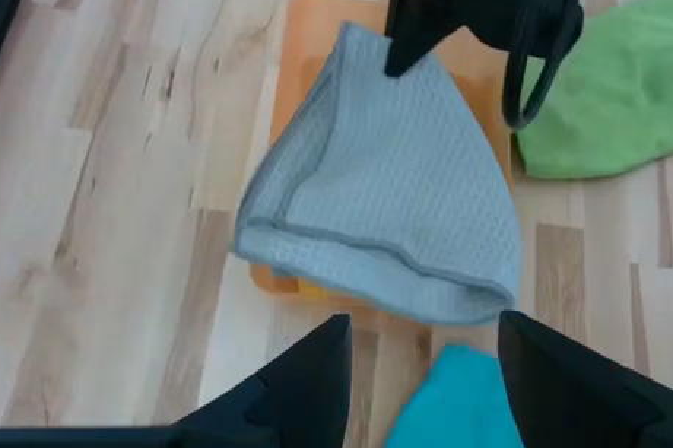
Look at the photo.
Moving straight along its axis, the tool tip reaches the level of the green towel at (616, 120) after 14.7 inches.
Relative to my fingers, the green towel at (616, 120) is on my right.
